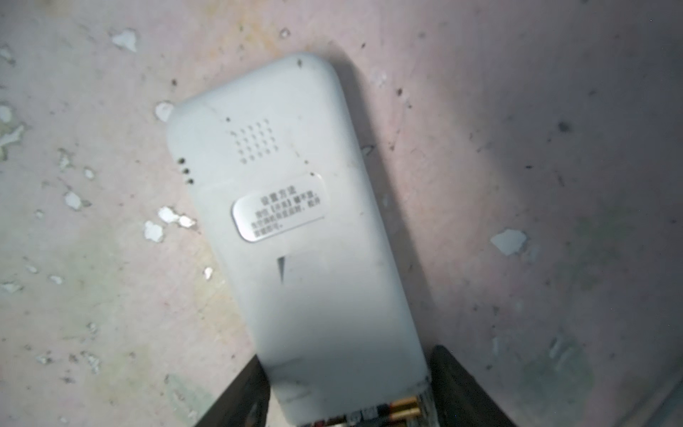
> From the camera's view, which side of the batteries at <404, 409> should you push, left or right, to slide it toward the remote control at <295, 221>?
Right.
> Which of the remote control at <295, 221> or the batteries at <404, 409> would come nearer the other if slid rightward in the camera's view?
The remote control.
> Moving your eyes upward from the bottom of the picture, which do you hit first: the batteries at <404, 409> or the remote control at <295, 221>?
The batteries.
